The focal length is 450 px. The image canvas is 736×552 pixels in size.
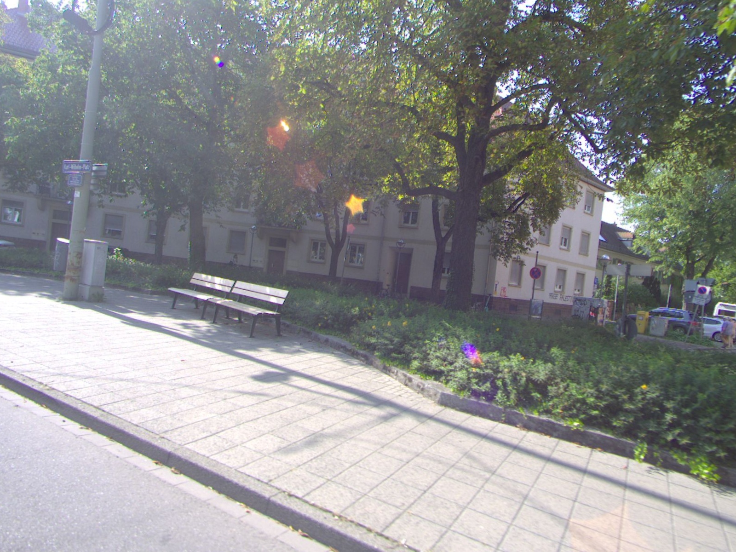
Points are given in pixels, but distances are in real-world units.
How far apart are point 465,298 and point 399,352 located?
6.07 metres

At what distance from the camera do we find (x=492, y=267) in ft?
91.5

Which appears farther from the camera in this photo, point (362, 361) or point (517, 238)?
point (517, 238)

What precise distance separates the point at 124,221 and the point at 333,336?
105 ft

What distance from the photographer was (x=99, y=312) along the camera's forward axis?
9.52 m

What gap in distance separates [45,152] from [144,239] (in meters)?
22.1

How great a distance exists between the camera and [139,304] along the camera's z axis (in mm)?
11134

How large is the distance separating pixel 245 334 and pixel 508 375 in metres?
5.26

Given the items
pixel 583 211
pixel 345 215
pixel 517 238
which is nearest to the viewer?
pixel 517 238

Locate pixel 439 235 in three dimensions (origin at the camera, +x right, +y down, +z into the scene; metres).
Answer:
(4.06, -2.20, 25.56)

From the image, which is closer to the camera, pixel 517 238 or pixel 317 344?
pixel 317 344

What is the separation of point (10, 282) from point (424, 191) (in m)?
11.6

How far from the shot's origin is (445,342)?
5906mm

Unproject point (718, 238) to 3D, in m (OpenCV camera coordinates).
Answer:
(27.54, -2.84, 34.18)

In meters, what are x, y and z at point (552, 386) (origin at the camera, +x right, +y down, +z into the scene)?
(2.03, 1.17, 4.85)

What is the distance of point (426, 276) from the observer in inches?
1195

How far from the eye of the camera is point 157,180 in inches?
779

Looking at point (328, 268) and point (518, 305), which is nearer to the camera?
point (518, 305)

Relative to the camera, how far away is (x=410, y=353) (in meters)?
6.18

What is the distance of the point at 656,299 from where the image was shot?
138 ft

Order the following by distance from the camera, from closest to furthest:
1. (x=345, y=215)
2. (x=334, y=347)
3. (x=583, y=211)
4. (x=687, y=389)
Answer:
1. (x=687, y=389)
2. (x=334, y=347)
3. (x=345, y=215)
4. (x=583, y=211)

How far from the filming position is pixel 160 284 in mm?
13445

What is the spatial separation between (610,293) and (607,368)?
38404 millimetres
